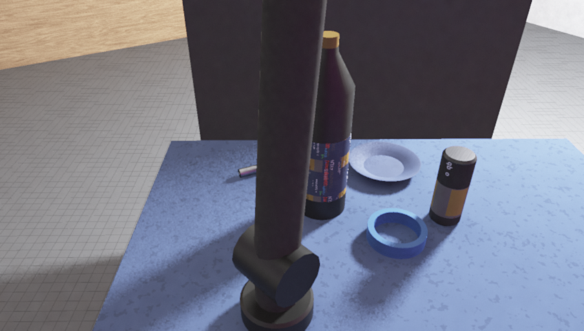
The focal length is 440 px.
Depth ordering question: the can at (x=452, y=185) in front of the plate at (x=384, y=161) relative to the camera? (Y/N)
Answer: Y
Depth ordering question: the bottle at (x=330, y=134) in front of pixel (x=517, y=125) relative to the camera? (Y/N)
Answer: Y
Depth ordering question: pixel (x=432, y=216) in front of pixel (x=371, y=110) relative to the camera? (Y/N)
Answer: Y
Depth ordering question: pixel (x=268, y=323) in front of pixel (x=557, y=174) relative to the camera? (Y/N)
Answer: Y
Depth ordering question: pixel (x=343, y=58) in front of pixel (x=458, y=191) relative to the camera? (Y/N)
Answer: N
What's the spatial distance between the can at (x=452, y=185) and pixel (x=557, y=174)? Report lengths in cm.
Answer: 32.8 centimeters
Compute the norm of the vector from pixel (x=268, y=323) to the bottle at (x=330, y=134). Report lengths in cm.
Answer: 28.6 centimeters
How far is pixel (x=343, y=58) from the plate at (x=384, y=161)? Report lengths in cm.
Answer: 43.8 centimeters
